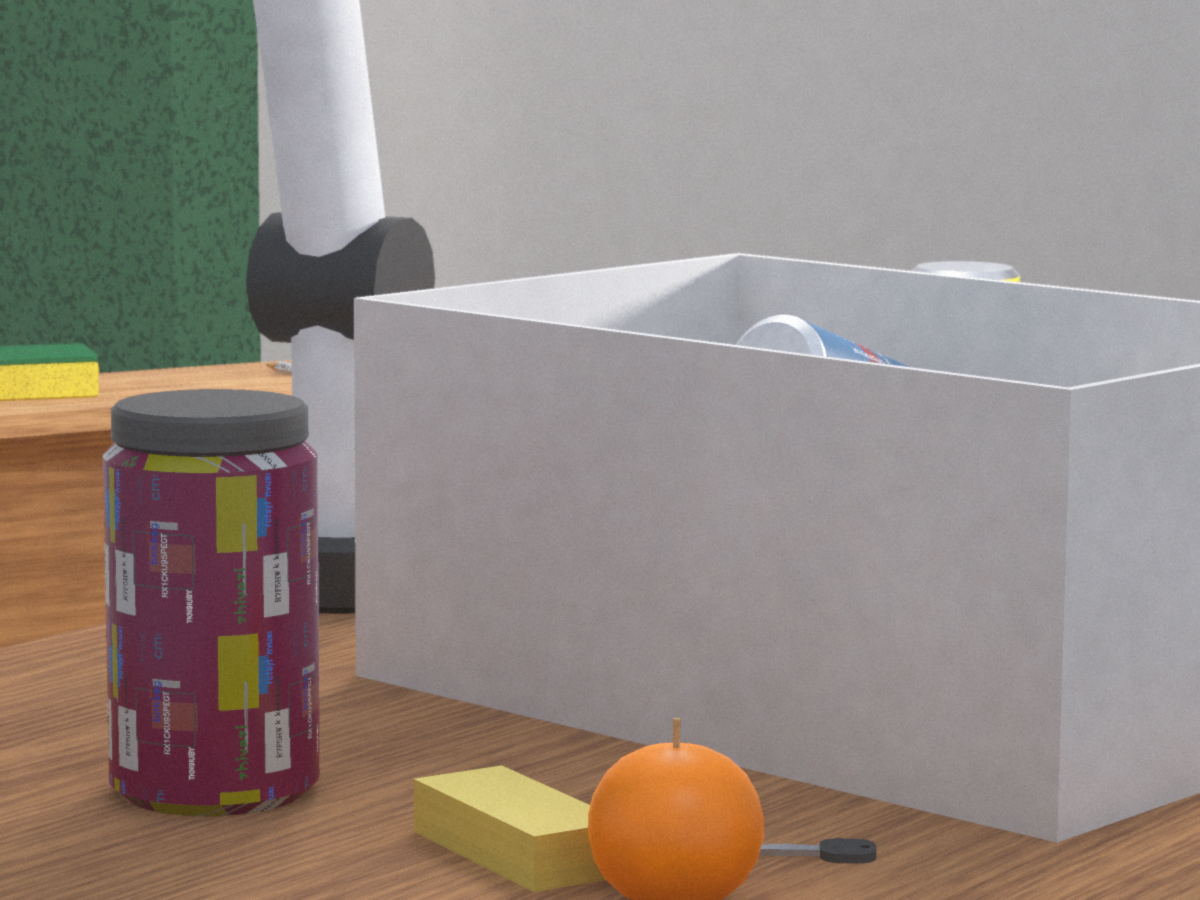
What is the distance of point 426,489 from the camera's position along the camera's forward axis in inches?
57.27

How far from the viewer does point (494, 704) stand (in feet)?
4.729

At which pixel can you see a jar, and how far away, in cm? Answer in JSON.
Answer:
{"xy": [211, 601], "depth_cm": 125.3}

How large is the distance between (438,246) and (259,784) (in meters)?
2.955

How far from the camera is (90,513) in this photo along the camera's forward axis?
109.97 inches

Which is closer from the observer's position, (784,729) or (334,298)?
(784,729)

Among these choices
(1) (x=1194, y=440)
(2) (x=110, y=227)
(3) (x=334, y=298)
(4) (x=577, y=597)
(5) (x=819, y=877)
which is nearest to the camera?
(5) (x=819, y=877)

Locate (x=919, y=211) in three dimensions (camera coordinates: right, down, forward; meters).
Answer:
(0.434, -0.324, 4.554)

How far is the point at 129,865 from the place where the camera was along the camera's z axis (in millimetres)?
1209

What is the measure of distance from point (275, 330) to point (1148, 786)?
1.766 ft

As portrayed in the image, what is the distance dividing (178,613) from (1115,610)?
35.1cm

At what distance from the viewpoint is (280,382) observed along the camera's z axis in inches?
107.87

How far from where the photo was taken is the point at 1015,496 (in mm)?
1240

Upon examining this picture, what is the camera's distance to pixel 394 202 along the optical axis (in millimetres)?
4160

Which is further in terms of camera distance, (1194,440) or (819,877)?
(1194,440)

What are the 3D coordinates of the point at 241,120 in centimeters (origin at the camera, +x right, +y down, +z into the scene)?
(-40.6, -37.3, 379.9)

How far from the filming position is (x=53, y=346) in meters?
2.691

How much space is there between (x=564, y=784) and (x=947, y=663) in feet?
0.532
